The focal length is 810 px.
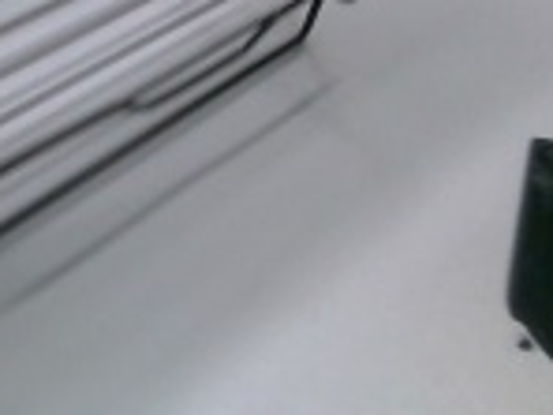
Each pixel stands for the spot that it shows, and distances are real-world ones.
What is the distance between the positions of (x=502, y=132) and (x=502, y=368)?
0.112 metres

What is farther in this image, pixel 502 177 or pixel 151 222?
pixel 502 177

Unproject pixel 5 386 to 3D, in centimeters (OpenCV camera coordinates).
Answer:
(-8.1, 5.4, 23.8)

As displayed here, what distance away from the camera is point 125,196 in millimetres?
293

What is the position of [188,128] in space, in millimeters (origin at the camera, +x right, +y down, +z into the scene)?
(-35, -31, 321)

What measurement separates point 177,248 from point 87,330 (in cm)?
4.5

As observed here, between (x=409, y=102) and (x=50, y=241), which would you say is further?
(x=409, y=102)

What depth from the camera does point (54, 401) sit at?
0.240 metres

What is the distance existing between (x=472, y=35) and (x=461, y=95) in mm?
45

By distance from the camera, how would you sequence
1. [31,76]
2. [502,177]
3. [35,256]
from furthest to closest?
[502,177] → [31,76] → [35,256]

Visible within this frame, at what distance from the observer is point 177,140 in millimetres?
316

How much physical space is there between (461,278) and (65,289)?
0.456 ft

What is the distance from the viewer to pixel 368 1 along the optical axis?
15.72 inches

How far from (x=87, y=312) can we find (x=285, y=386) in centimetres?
6.6

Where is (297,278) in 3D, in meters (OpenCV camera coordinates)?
(0.005, 0.024, 0.289)

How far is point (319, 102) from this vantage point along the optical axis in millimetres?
348

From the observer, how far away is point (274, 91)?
34.6 cm

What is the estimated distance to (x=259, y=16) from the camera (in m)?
0.374

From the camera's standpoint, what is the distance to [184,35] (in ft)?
1.161

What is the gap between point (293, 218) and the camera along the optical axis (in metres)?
0.305

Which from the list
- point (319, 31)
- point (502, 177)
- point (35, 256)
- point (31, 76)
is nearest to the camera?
point (35, 256)

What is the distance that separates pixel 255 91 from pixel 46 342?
0.473ft

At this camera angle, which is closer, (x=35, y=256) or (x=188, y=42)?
(x=35, y=256)
